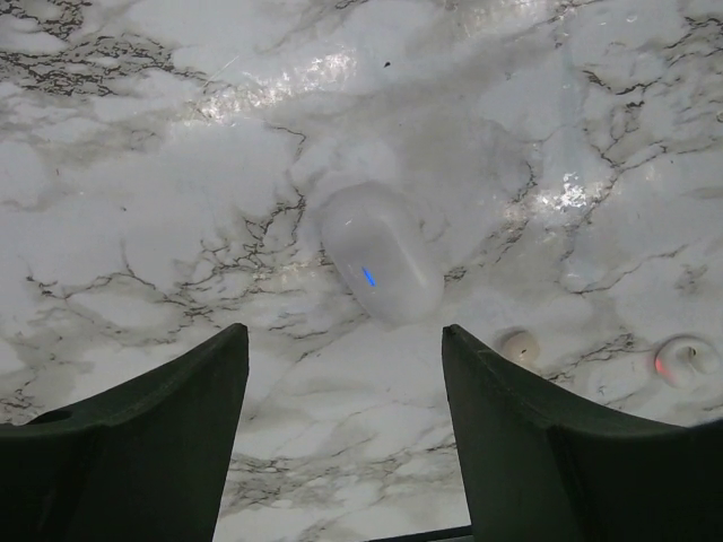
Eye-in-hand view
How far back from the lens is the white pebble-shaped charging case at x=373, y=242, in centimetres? 19.9 cm
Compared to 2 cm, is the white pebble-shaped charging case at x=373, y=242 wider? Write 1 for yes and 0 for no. 1
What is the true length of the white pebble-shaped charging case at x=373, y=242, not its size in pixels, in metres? 0.069 m
